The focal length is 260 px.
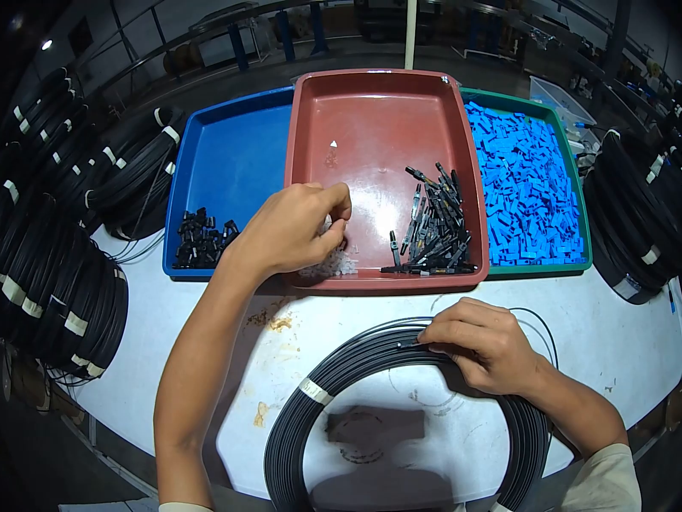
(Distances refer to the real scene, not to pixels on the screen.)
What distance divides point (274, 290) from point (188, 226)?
0.660ft

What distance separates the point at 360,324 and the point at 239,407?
192 millimetres

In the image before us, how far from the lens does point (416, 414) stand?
0.839 ft

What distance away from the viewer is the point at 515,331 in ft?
0.604

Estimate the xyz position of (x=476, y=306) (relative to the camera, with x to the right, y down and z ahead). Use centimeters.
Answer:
(12.1, 4.5, 21.0)

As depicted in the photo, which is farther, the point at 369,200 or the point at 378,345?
the point at 369,200

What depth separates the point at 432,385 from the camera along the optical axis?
0.273m

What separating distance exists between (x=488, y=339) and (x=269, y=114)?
465mm

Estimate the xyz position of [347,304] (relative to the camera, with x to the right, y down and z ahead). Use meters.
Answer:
(0.008, 0.063, 0.337)

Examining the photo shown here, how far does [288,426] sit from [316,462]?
0.235ft

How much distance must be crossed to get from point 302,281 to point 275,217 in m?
0.114

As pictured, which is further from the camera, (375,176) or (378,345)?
(375,176)

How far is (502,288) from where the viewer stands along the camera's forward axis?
1.061 ft

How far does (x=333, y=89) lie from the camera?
1.315 ft

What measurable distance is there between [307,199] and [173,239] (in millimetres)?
287

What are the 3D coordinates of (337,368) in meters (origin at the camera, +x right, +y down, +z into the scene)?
(-0.004, 0.113, 0.249)

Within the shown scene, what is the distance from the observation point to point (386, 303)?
13.13 inches

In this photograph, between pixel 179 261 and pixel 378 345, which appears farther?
pixel 179 261

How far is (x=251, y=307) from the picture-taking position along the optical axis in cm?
34.6

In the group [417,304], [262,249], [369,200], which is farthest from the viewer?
[369,200]

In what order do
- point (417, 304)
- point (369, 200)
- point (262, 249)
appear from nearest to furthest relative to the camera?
point (262, 249) < point (417, 304) < point (369, 200)

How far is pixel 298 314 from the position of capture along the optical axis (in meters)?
0.337

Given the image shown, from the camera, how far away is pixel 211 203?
40.2 cm
